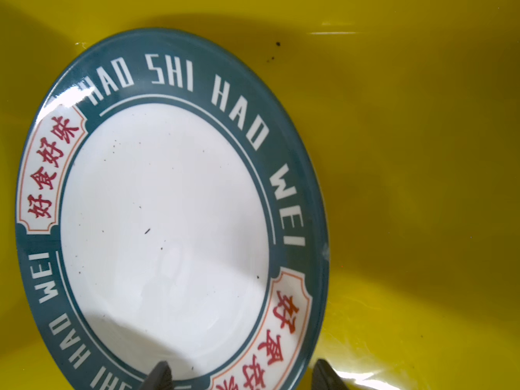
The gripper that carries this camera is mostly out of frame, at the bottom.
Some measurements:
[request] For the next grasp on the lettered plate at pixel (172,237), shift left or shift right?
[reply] Left.
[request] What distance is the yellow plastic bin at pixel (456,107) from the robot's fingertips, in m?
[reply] 0.132 m.
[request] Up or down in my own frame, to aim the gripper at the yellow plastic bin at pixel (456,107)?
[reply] Up.
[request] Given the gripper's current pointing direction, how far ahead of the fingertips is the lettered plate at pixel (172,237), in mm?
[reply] 68 mm.
